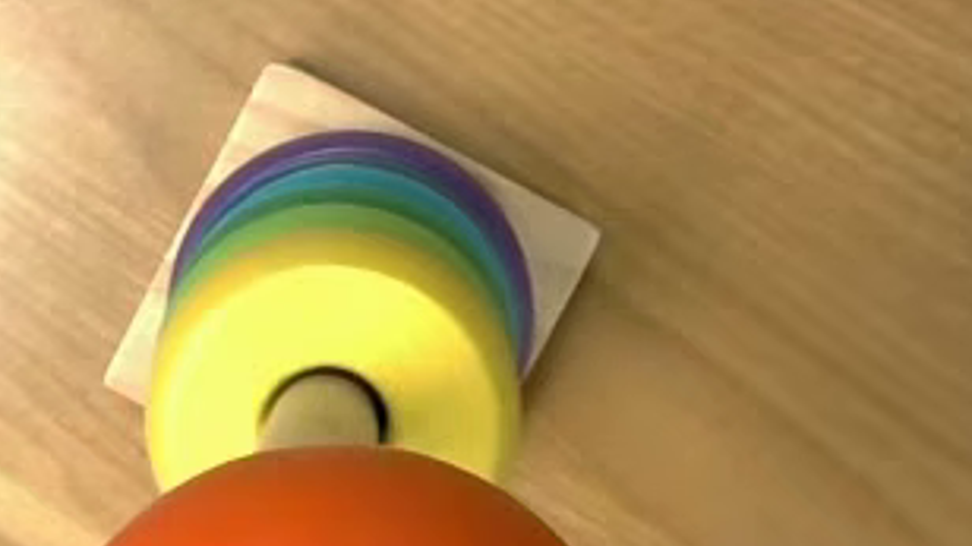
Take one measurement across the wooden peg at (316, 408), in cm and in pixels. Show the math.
Actual span: about 1.4 cm
Edges: (267, 412), (377, 405)
Span in the image = sqrt((377 - 267)^2 + (412 - 405)^2) = 110 px
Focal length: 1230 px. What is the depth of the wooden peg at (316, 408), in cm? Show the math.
Distance from the camera = focal length * actual span / span in the image = 1230 * 1.4 / 110 = 15.7 cm
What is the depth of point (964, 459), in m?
0.292
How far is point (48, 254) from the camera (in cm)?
29.5
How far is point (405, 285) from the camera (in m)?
0.159
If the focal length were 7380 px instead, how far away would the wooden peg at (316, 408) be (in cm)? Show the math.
Distance from the camera = focal length * actual span / span in the image = 7380 * 1.4 / 110 = 93.9 cm
